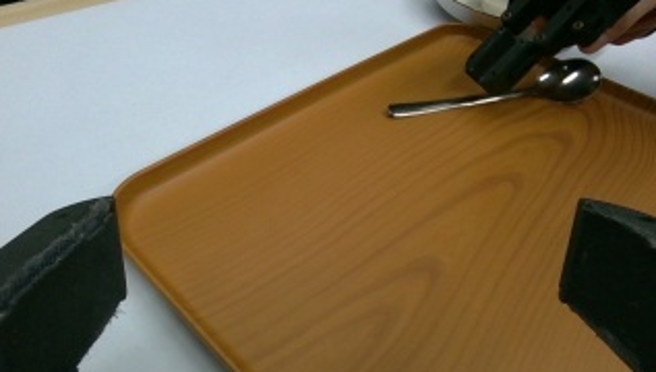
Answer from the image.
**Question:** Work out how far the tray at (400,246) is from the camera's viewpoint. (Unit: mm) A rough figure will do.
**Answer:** roughly 242 mm

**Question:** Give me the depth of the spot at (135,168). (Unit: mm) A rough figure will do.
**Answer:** roughly 264 mm

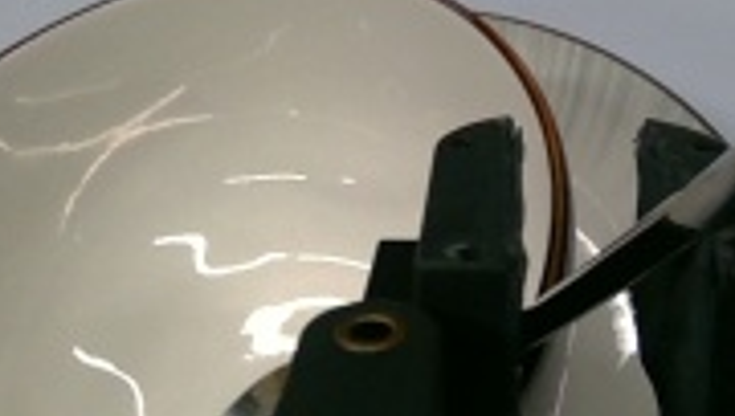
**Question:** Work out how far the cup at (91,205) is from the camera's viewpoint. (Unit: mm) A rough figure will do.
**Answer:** roughly 170 mm

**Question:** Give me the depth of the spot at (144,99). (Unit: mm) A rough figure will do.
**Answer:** roughly 165 mm

